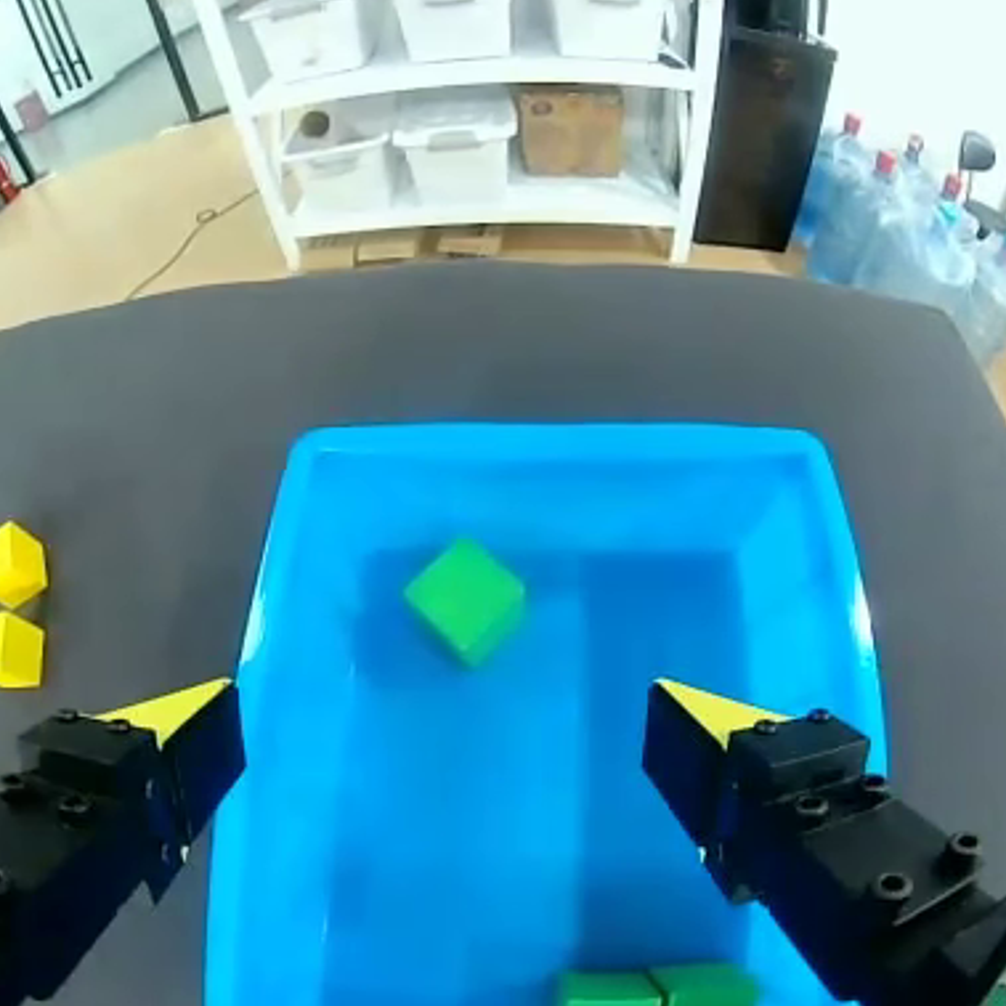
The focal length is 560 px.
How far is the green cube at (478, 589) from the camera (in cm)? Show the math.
Real span ≈ 3.0 cm
Endpoints: (436, 631), (502, 566)
Span in pixels = sqrt((502 - 436)^2 + (631 - 566)^2) = 93 px
Distance = focal length * real span / span in pixels = 560 * 3.0 / 93 = 18.1 cm
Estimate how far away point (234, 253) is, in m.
1.57
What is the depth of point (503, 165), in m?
1.20
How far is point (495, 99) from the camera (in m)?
1.19
